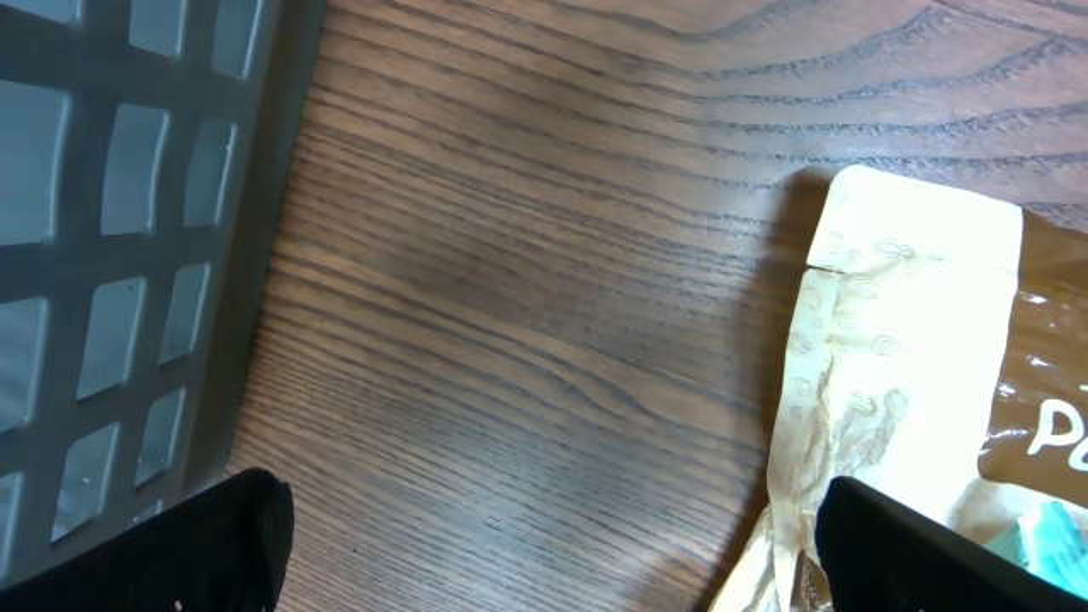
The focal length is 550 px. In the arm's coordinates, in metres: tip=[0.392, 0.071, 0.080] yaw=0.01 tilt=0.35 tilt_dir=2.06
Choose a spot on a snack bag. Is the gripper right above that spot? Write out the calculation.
Snack bag: pixel (935, 402)
Going straight down, the gripper lands at: (587, 375)
Error right in the image ≈ 0.081 m
Error up in the image ≈ 0.010 m (measured parallel to the ground, though from here the point appears below the landing spot)
Image right, in the arm's axes = (cos(yaw), sin(yaw)) = (cos(0.01), sin(0.01)) = (1.000, 0.010)
Image up, in the arm's axes = (-sin(yaw), cos(yaw)) = (-0.010, 1.000)
Move = error right × image right + error up × image up = 0.081 × (1.000, 0.010) + 0.010 × (-0.010, 1.000) = (0.081, 0.011) m
Target = tip + move = (0.392, 0.071) + (0.081, 0.011) = (0.473, 0.082) m
Length of the move = √(0.081² + 0.011²) = 0.082 m
Lined up (within 0.02 m)? 0.082 ≥ 0.02, so no
